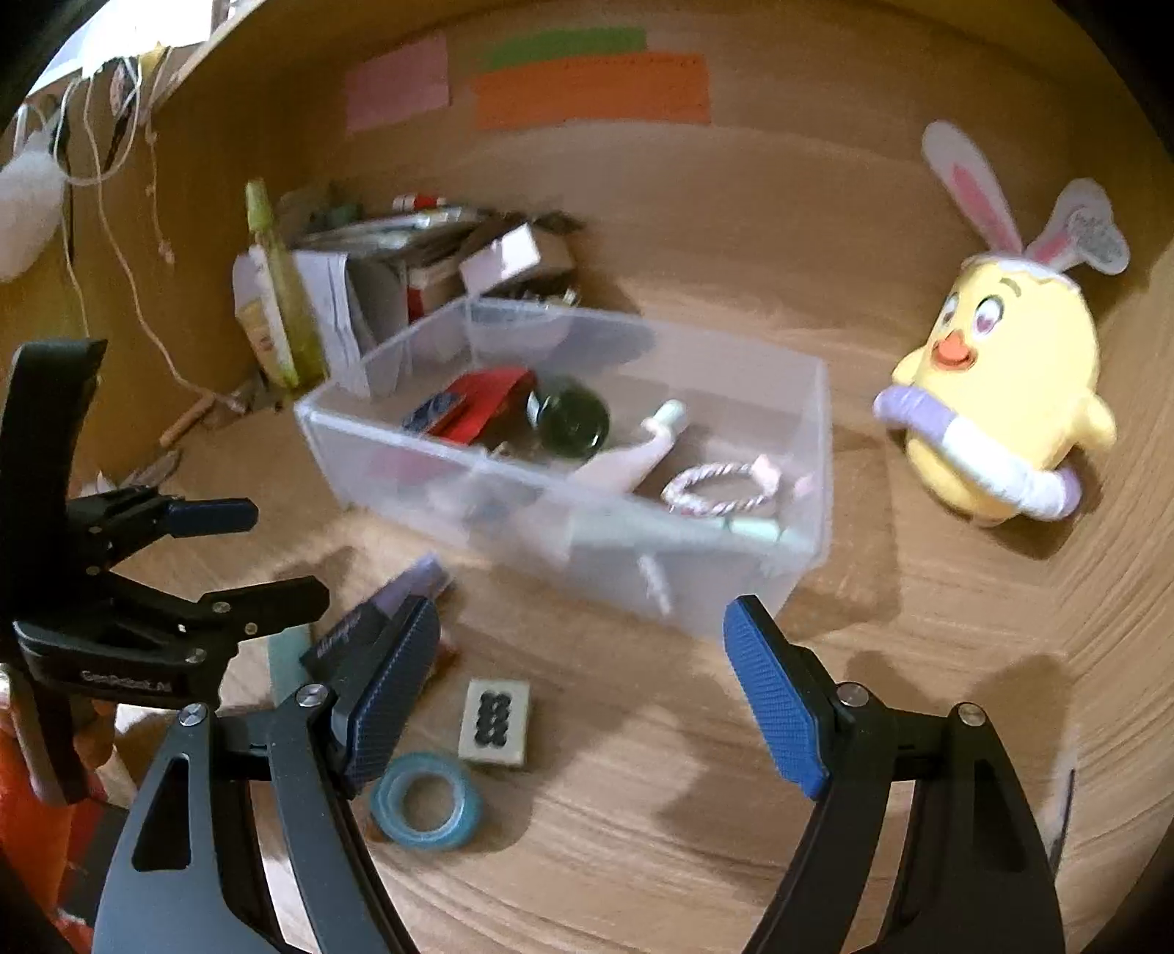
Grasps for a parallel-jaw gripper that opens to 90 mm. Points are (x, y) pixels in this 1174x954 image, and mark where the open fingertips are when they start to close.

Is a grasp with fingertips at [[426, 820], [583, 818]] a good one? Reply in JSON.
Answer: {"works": false, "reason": "misses"}

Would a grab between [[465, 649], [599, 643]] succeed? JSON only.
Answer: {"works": false, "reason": "misses"}

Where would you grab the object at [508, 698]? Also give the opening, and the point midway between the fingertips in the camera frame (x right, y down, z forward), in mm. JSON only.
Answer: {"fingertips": [[444, 724], [559, 731]], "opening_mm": 47, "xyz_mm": [-31, 96, 159]}

